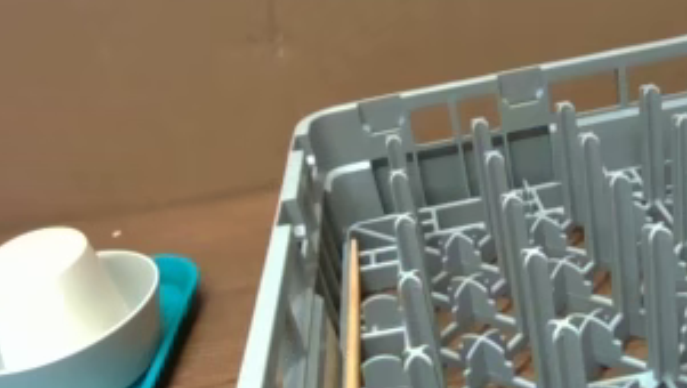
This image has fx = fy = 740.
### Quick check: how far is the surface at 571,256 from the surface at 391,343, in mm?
124

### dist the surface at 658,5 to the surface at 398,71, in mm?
212

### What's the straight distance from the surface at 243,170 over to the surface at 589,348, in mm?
378

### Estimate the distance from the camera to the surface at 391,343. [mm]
413

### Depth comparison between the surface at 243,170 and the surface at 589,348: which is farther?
surface at 243,170

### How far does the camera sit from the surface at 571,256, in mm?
441

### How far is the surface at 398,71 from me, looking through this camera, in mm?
605

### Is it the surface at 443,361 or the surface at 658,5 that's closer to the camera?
surface at 443,361

